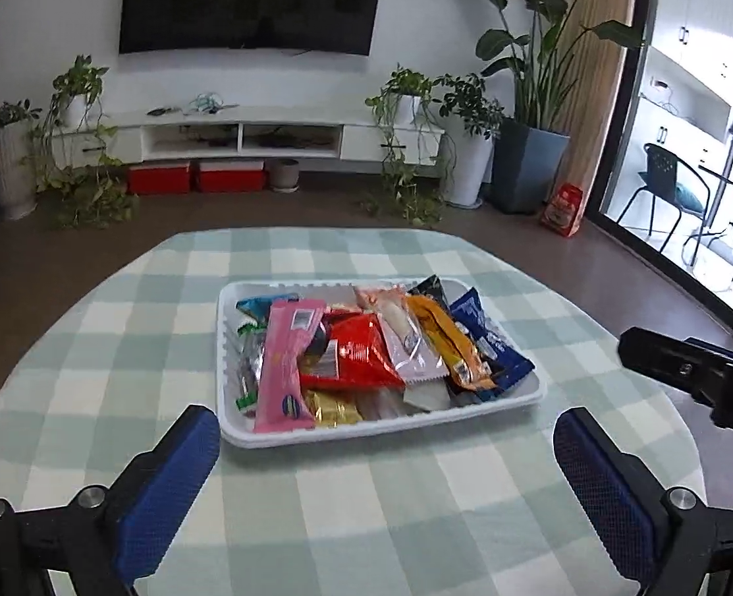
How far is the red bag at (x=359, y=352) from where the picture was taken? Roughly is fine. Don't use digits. Thirty-four centimetres.
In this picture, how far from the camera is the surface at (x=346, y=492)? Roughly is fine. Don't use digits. Twenty-nine centimetres.
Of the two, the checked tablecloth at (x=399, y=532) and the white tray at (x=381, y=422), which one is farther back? The white tray.
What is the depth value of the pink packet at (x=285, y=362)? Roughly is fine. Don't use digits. Thirty-two centimetres.
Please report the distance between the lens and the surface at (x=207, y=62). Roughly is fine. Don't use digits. One hundred ninety-five centimetres.
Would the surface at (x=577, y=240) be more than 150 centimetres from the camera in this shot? Yes.
